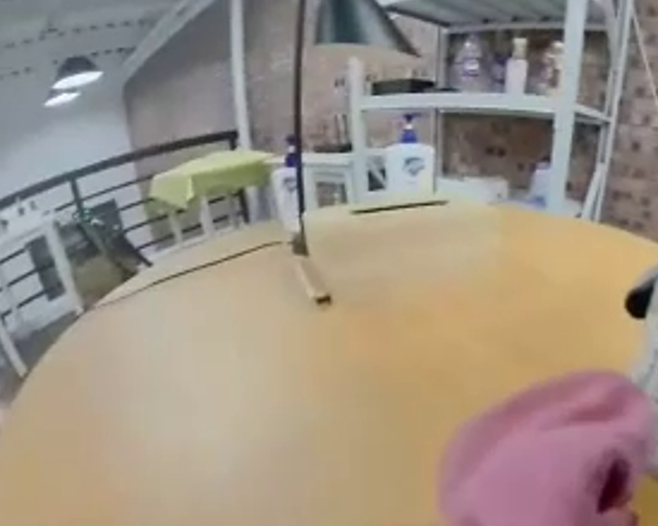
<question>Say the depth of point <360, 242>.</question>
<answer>412 mm</answer>
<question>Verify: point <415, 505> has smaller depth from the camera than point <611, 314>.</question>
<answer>yes</answer>
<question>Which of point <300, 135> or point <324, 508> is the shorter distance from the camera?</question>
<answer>point <324, 508></answer>
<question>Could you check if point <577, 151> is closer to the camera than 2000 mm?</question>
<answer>yes</answer>
